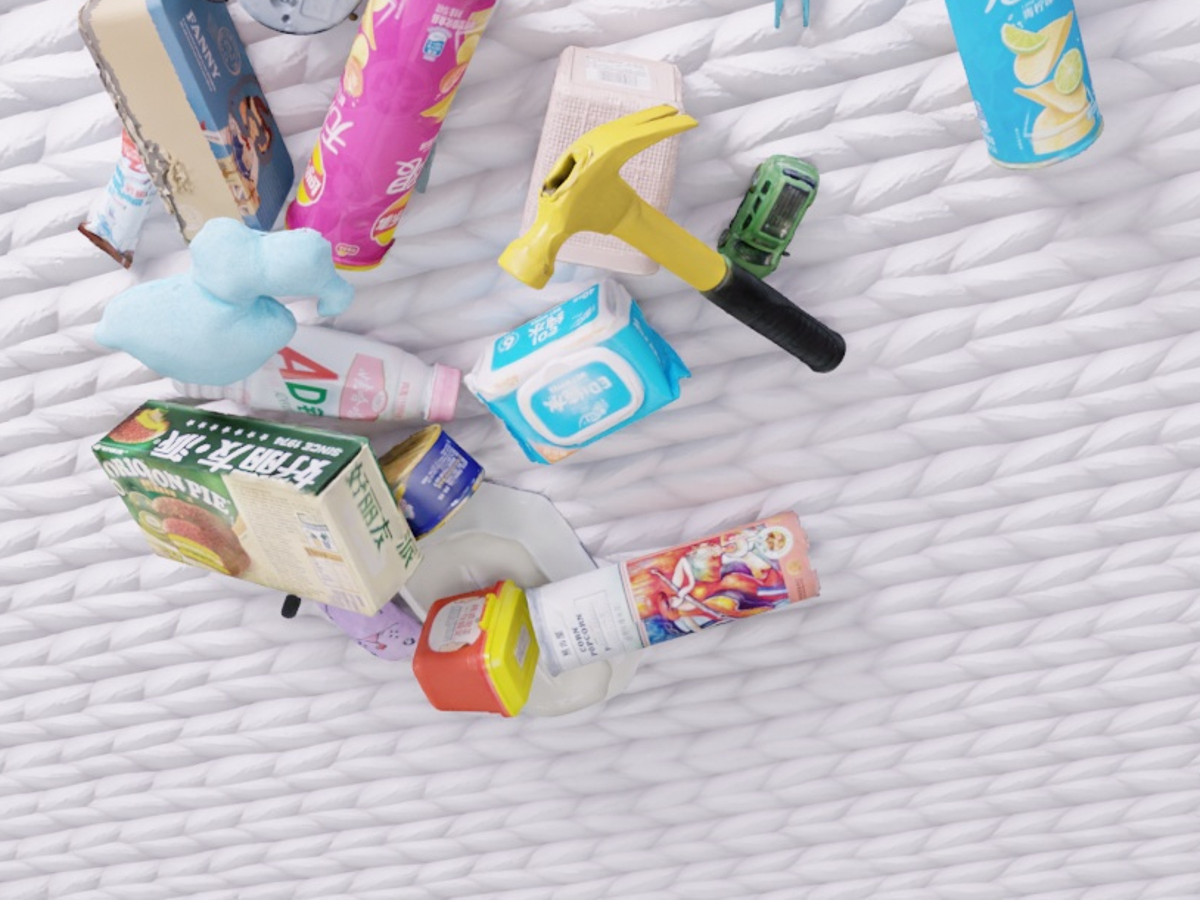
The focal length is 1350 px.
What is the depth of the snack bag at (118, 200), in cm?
90.8
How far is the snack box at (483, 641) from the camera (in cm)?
104.3
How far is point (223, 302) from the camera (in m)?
0.839
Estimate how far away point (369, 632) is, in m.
1.090
